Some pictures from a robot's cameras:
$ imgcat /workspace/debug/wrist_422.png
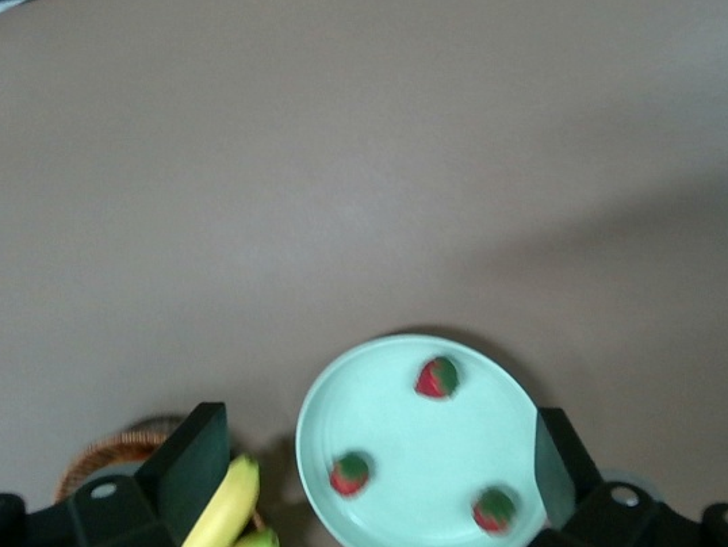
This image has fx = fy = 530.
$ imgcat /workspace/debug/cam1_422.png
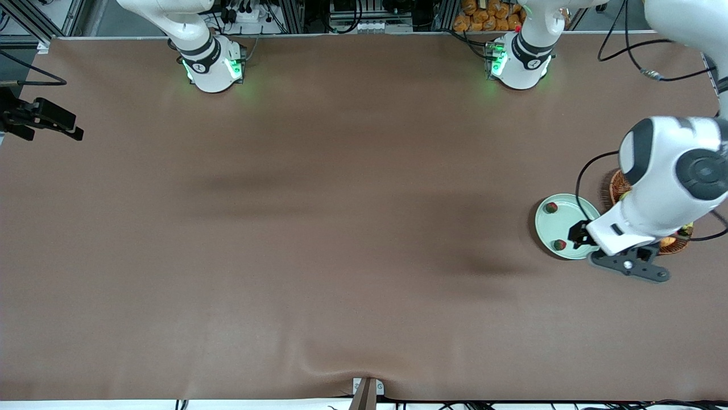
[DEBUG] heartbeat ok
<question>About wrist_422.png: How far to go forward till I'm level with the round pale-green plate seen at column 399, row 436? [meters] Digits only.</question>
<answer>0.246</answer>
